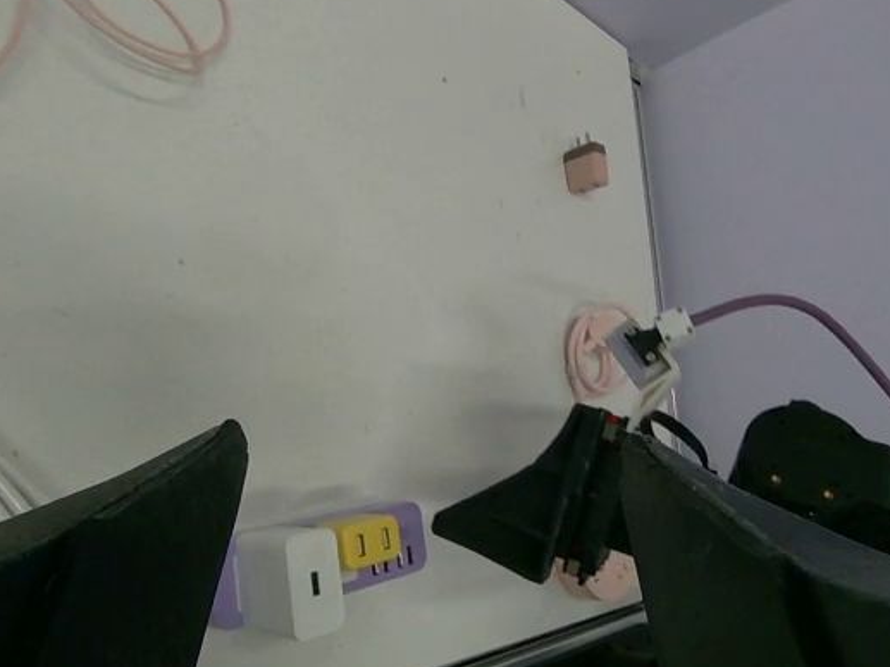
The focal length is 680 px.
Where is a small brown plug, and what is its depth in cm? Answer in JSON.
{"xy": [586, 162], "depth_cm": 72.3}
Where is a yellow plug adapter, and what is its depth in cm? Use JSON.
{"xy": [367, 540], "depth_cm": 39.1}
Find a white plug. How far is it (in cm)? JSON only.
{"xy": [286, 566], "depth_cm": 34.4}
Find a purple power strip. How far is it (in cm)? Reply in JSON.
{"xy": [226, 617], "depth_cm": 37.1}
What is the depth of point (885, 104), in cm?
74.6
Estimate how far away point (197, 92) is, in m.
0.44
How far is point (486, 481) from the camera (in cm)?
57.7
